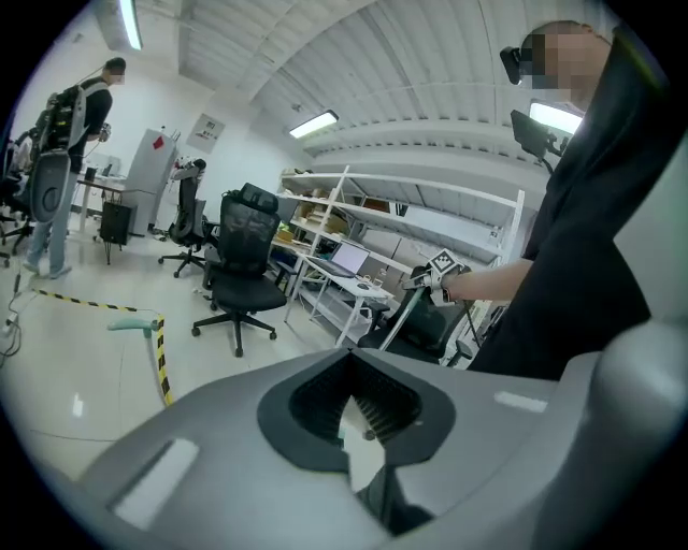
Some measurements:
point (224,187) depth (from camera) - 2.38 meters
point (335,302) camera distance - 2.38 meters
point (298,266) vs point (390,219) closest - Point (390,219)
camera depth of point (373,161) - 2.53 meters
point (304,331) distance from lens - 1.66 meters
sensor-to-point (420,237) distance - 1.90 meters
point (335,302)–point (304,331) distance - 0.80 meters
